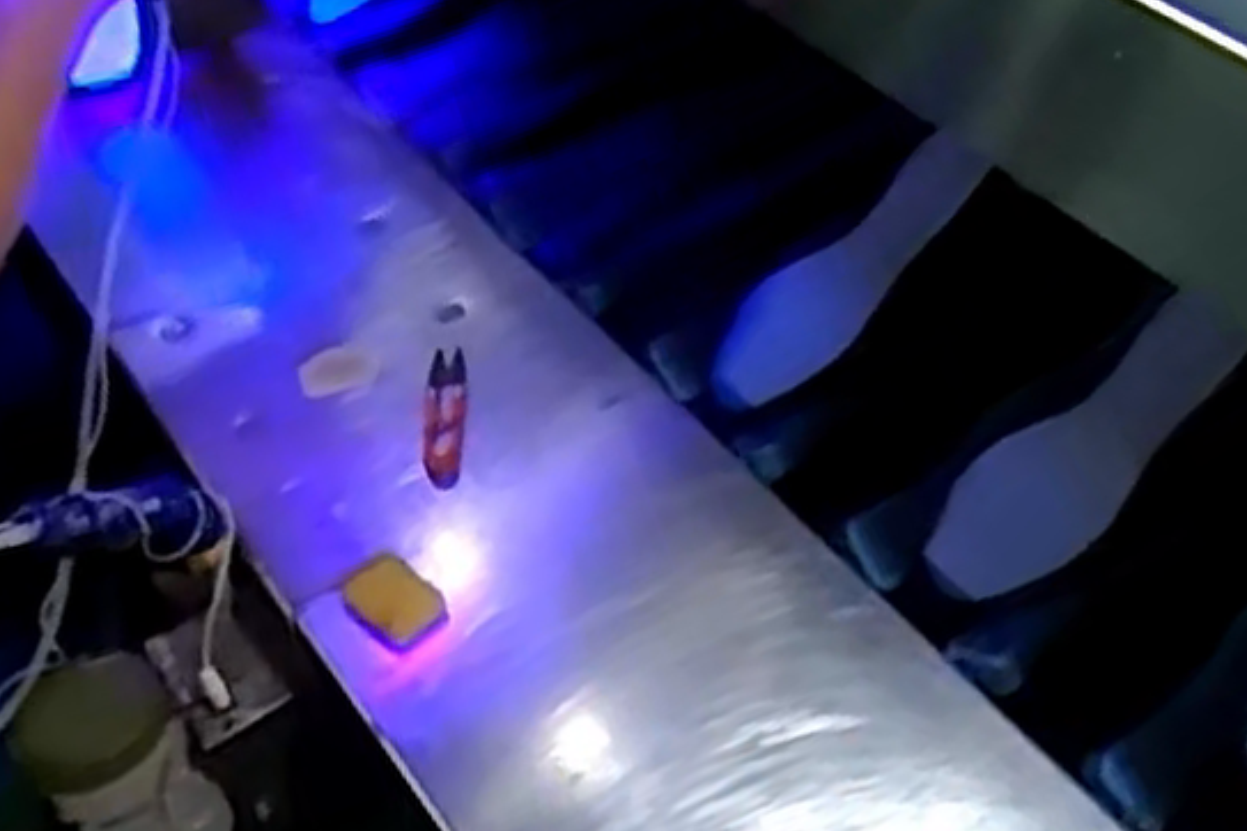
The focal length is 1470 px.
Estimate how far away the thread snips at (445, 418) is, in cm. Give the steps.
Edges: (454, 347), (444, 491)
Real span ≈ 8.5 cm
Span in pixels = √((454 − 444)² + (491 − 347)²) = 144 px
Depth = focal length × real span ÷ span in pixels = 1470 × 8.5 ÷ 144 = 86.8 cm
